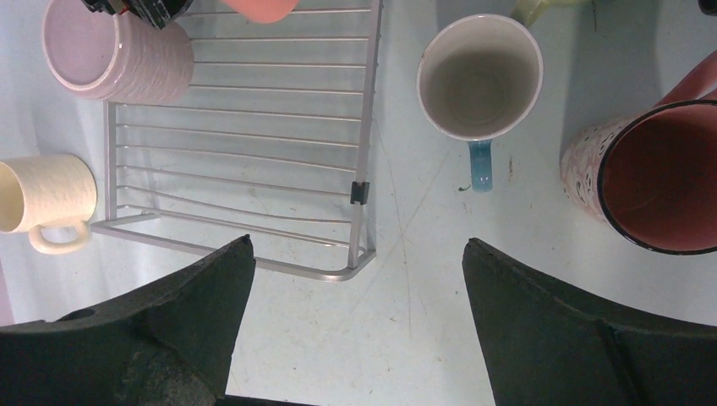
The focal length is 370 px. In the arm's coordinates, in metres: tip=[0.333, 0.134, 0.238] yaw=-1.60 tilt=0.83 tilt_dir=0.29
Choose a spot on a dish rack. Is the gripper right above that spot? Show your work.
Dish rack: at (235, 162)
Spot straight below the gripper: (434, 194)
Offset right in the picture ≈ -0.233 m
Offset up in the picture ≈ 0.031 m
Picture right, in the arm's axes = (cos(yaw), sin(yaw)) = (cos(-1.60), sin(-1.60)) = (-0.029, -1.000)
Picture up, in the arm's axes = (-sin(yaw), cos(yaw)) = (1.000, -0.029)
Move = offset right × picture right + offset up × picture up = -0.233 × (-0.029, -1.000) + 0.031 × (1.000, -0.029) = (0.038, 0.232) m
New position = tip + move = (0.333, 0.134) + (0.038, 0.232) = (0.371, 0.366) m
Distance to move = √(0.038² + 0.232²) = 0.235 m
Lined up (within 0.02 m)? 0.235 ≥ 0.02, so no
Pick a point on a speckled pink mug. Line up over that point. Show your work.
Speckled pink mug: at (638, 162)
Spot straight below the gripper: (434, 194)
Offset right in the picture ≈ 0.170 m
Offset up in the picture ≈ 0.032 m
Picture right, in the arm's axes = (cos(yaw), sin(yaw)) = (cos(-1.60), sin(-1.60)) = (-0.029, -1.000)
Picture up, in the arm's axes = (-sin(yaw), cos(yaw)) = (1.000, -0.029)
Move = offset right × picture right + offset up × picture up = 0.170 × (-0.029, -1.000) + 0.032 × (1.000, -0.029) = (0.027, -0.171) m
New position = tip + move = (0.333, 0.134) + (0.027, -0.171) = (0.360, -0.037) m
Distance to move = √(0.027² + (-0.171)²) = 0.173 m
Already lined up (within 0.02 m)? 0.173 ≥ 0.02, so no
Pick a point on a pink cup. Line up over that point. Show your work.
Pink cup: at (117, 61)
Spot straight below the gripper: (434, 194)
Offset right in the picture ≈ -0.243 m
Offset up in the picture ≈ 0.116 m
Picture right, in the arm's axes = (cos(yaw), sin(yaw)) = (cos(-1.60), sin(-1.60)) = (-0.029, -1.000)
Picture up, in the arm's axes = (-sin(yaw), cos(yaw)) = (1.000, -0.029)
Move = offset right × picture right + offset up × picture up = -0.243 × (-0.029, -1.000) + 0.116 × (1.000, -0.029) = (0.123, 0.240) m
New position = tip + move = (0.333, 0.134) + (0.123, 0.240) = (0.456, 0.374) m
Distance to move = √(0.123² + 0.240²) = 0.270 m
Already lined up (within 0.02 m)? 0.270 ≥ 0.02, so no
